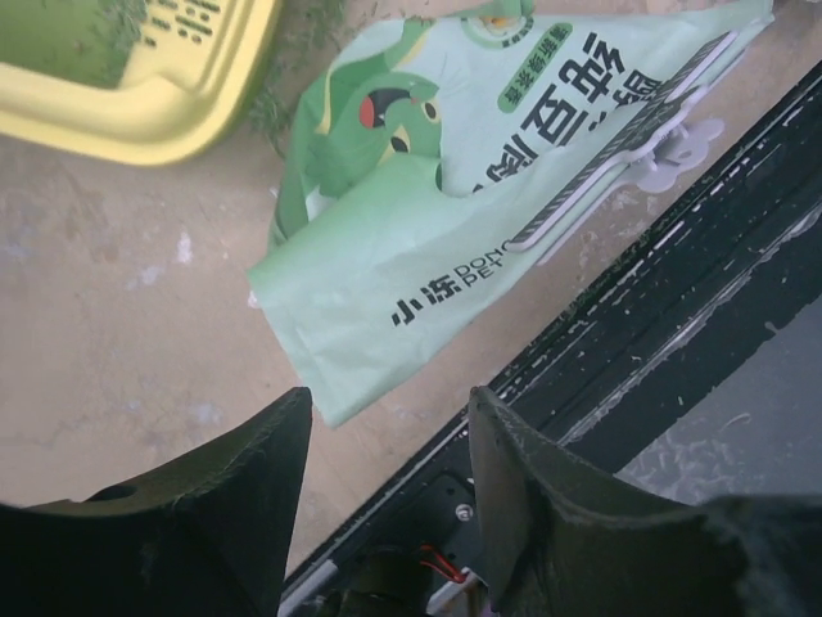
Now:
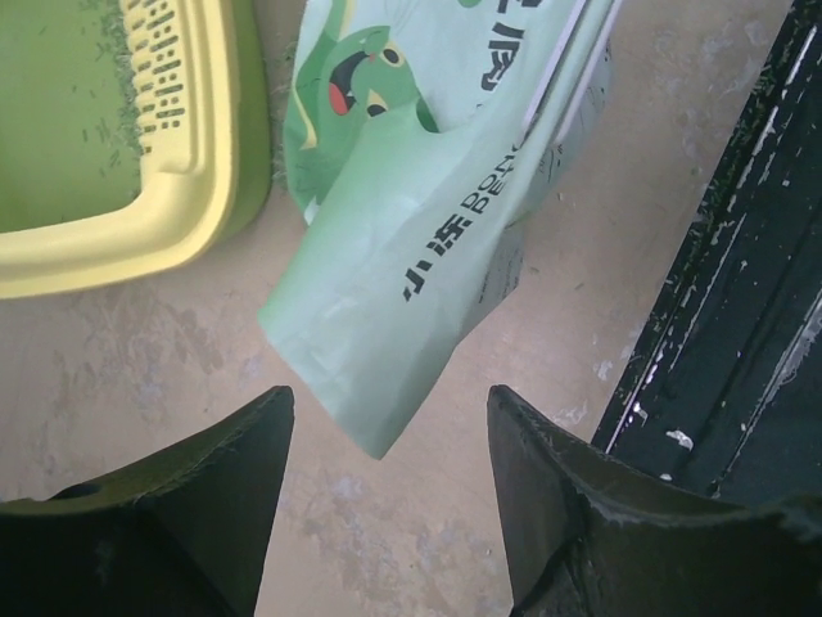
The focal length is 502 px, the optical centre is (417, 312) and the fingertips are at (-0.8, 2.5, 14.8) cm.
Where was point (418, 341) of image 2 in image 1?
[395, 359]
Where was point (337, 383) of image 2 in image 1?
[314, 362]
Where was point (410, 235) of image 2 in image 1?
[404, 270]
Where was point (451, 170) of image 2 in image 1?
[447, 231]
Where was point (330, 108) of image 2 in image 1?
[357, 115]
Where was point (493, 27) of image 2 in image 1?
[512, 135]
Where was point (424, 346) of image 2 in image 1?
[399, 365]
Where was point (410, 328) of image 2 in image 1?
[391, 346]
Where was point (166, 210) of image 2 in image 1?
[150, 114]
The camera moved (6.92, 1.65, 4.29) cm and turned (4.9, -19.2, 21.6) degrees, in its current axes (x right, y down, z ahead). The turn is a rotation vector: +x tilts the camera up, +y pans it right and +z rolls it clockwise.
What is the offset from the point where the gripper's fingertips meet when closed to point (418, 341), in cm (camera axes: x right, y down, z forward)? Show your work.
In image 1: (395, 359)
Lens distortion: small
Without the rotation = (395, 359) rotated by (-4.9, 19.2, -21.6) degrees = (593, 378)
Parallax in x = 593 − 418 = 175 px
Pixels from centre = 593 − 417 = 176 px
Depth = (focal length × move right − pixels from centre × move ahead) / parallax = (502 × 6.92 − 176 × 4.29) / 175 = (3473.84 − 755.04) / 175 = 2718.8 / 175 = 15.5 cm
Right of the camera = (x − centre x) × depth / focal length = (418 − 417) × 15.5 / 502 = 0.0 cm
Down from the camera = (y − centre y) × depth / focal length = (341 − 312) × 15.5 / 502 = 0.9 cm
From the fingertips = (right, down, depth) − fingertips = (0.0, 0.9, 15.5) − (-0.8, 2.5, 14.8) = (0.8, -1.6, 0.7) cm
Between the fingers? no
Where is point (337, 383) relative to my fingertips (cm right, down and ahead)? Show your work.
In image 1: (314, 362)
Lens distortion: small
Without the rotation = (314, 362) rotated by (-4.9, 19.2, -21.6) degrees = (514, 408)
Parallax in x = 514 − 337 = 177 px
Pixels from centre = 514 − 417 = 97 px
Depth = (focal length × move right − pixels from centre × move ahead) / parallax = (502 × 6.92 − 97 × 4.29) / 177 = (3473.84 − 416.13) / 177 = 3057.71 / 177 = 17.3 cm
Right of the camera = (x − centre x) × depth / focal length = (337 − 417) × 17.3 / 502 = -2.8 cm
Down from the camera = (y − centre y) × depth / focal length = (383 − 312) × 17.3 / 502 = 2.4 cm
From the fingertips = (right, down, depth) − fingertips = (-2.8, 2.4, 17.3) − (-0.8, 2.5, 14.8) = (-2.0, -0.1, 2.5) cm
Between the fingers? no
